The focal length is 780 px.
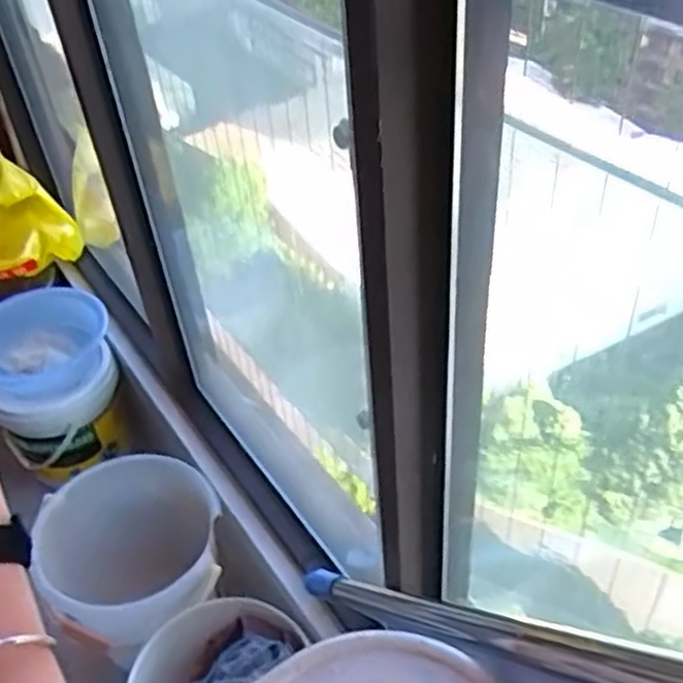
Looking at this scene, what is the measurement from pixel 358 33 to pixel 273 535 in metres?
0.899

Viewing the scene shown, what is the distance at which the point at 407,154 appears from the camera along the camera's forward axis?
1.664ft

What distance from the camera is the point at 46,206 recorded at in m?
1.701

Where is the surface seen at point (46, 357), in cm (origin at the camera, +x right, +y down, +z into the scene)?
(-58.3, 3.2, 153.8)

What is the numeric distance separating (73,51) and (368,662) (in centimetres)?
87.8

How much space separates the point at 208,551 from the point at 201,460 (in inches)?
7.18

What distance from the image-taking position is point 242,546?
1.195m

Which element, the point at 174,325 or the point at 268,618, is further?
the point at 174,325

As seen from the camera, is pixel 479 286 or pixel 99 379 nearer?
pixel 479 286

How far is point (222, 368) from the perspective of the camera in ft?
4.798

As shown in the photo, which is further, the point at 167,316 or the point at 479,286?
the point at 167,316

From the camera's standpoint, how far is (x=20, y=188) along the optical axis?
1.678m

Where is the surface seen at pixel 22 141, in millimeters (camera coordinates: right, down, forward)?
(-683, -426, 1679)

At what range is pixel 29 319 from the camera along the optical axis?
1.586m

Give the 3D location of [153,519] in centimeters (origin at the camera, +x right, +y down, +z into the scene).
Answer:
(-31.5, 29.8, 129.3)

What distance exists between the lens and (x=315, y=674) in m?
0.490

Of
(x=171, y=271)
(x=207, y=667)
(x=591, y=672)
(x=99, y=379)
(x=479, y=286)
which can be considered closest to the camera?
(x=591, y=672)

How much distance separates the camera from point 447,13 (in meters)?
0.434

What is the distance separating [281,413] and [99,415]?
1.175ft

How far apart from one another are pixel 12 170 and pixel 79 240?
19.7 cm

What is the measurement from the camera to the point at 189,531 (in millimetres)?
1273

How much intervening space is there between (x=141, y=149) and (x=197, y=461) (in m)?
0.508

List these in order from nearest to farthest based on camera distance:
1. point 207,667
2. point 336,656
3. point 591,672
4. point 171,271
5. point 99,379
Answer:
point 591,672 → point 336,656 → point 207,667 → point 171,271 → point 99,379
